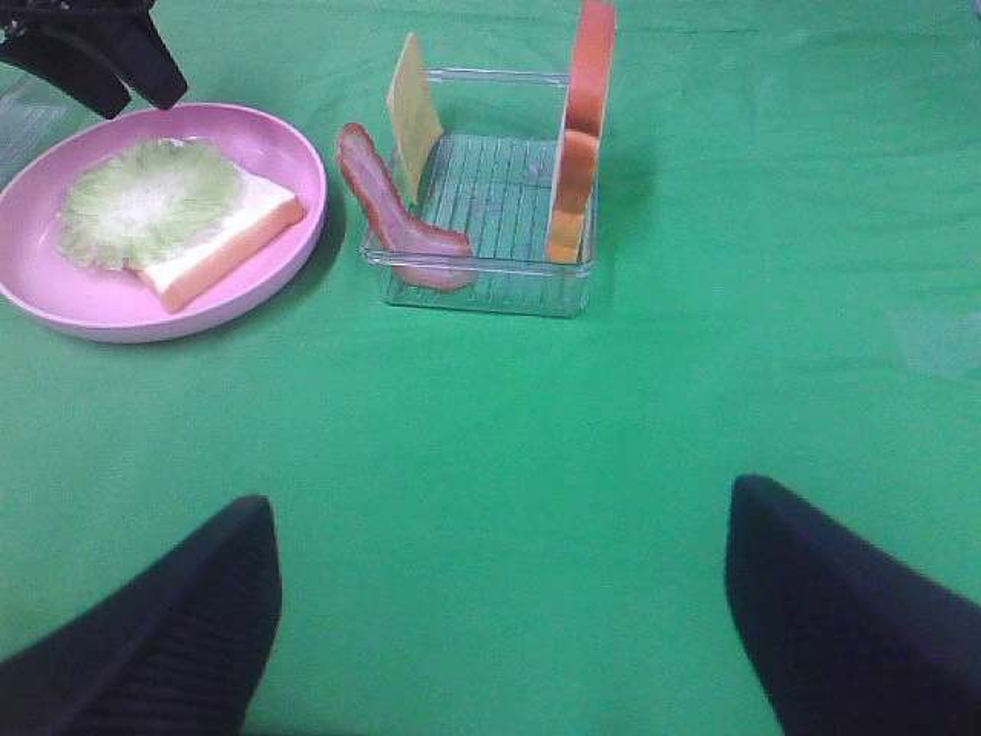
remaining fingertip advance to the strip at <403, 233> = 348 millimetres
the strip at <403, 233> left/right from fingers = 44 millimetres left
